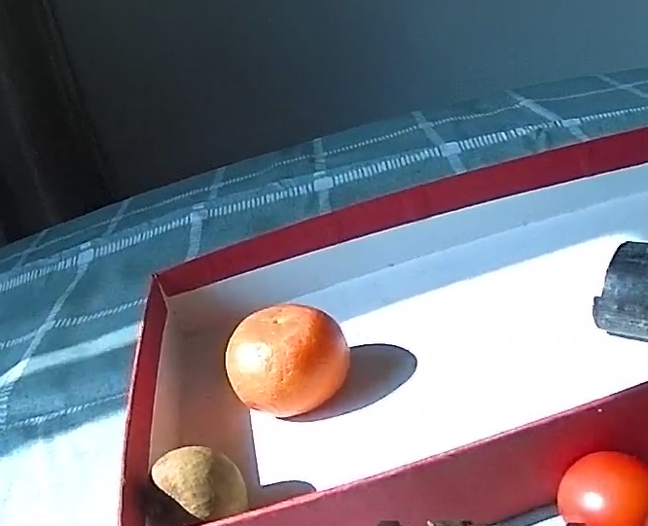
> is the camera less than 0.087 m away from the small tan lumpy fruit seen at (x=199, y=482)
no
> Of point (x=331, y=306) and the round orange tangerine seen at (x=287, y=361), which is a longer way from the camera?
I think point (x=331, y=306).
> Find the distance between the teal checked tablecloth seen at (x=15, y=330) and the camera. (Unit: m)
Maybe 0.438 m.
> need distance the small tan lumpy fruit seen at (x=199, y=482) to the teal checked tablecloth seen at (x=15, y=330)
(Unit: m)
Around 0.289 m.
